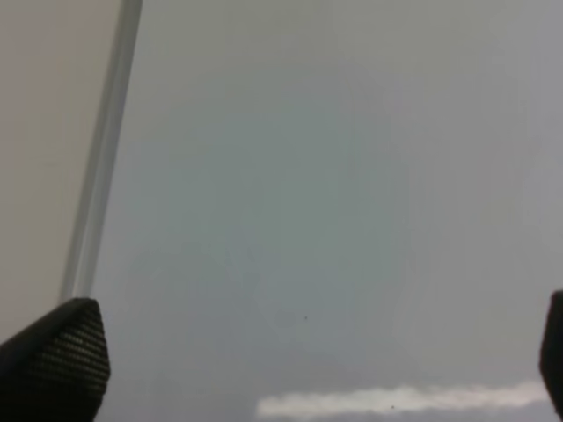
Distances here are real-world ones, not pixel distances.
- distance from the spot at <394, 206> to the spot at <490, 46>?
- I get 18.2 cm.
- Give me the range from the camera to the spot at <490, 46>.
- The depth is 47.1 cm.
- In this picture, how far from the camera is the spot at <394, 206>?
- Depth: 40.5 cm.
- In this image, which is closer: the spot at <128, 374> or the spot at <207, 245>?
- The closer one is the spot at <128, 374>.
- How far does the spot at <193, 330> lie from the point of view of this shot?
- Close to 35.9 cm.
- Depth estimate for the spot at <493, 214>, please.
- The spot at <493, 214> sits about 39.6 cm away.
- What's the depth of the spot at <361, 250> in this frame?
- 39.0 cm.
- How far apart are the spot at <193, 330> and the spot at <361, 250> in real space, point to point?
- 13.2 cm
